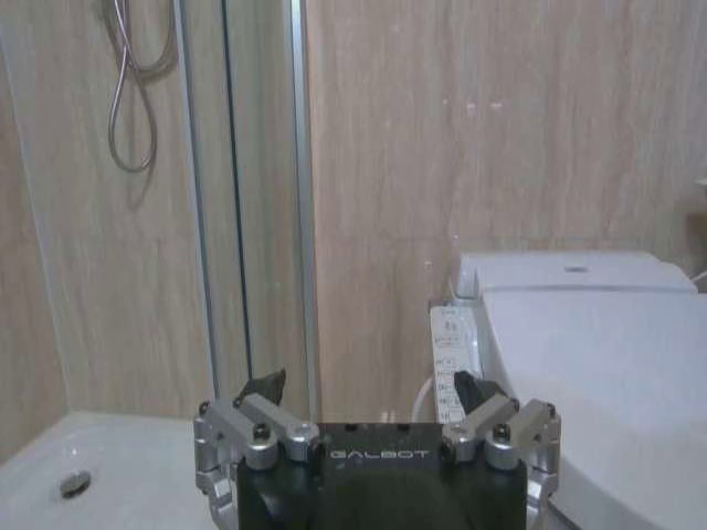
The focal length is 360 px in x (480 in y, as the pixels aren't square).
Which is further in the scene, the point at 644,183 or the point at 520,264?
the point at 644,183

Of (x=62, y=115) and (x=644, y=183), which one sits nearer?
(x=644, y=183)

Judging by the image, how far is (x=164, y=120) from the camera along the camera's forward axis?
99.9 cm

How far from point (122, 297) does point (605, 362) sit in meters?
1.27

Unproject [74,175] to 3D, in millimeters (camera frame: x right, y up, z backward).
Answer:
(-851, 219, -1067)

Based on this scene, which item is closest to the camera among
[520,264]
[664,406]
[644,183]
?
[664,406]

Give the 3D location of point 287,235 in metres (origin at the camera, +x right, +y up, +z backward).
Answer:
(-0.195, 0.075, -0.996)

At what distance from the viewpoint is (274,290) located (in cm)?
101.9

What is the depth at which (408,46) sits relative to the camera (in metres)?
0.91

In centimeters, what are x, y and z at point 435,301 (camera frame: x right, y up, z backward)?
(21.2, -6.2, -97.4)

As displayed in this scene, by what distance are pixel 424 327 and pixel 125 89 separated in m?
0.98

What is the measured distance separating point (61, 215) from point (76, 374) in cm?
40.2

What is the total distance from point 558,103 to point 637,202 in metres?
0.27

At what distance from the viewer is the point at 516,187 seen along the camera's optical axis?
91.2cm

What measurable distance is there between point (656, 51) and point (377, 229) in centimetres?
72.4

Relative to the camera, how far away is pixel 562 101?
863mm

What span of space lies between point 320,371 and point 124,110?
0.80 meters

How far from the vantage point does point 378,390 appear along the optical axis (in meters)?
1.05

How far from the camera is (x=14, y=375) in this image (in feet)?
3.53

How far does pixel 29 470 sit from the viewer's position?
3.446 feet

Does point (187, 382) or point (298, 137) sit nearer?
point (298, 137)

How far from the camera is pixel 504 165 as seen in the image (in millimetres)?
907

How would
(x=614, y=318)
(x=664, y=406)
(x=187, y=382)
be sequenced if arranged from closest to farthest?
(x=664, y=406), (x=614, y=318), (x=187, y=382)
